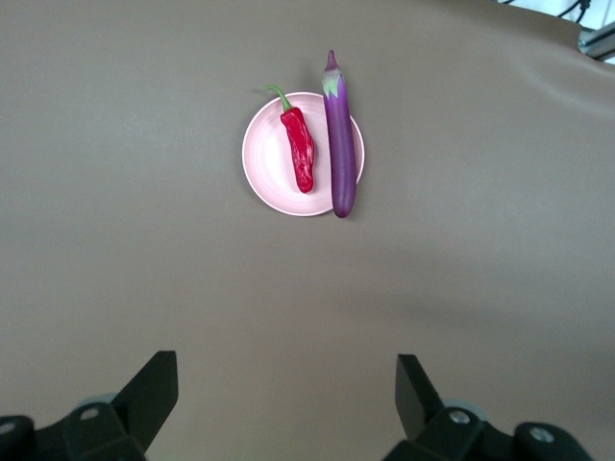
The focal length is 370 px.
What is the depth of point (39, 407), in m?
0.669
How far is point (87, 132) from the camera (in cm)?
61.3
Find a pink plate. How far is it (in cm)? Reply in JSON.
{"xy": [267, 162], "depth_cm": 62.4}
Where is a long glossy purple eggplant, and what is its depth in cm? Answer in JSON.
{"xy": [333, 85], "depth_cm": 55.3}
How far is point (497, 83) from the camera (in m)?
0.629
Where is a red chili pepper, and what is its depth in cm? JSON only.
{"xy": [302, 143], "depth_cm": 58.8}
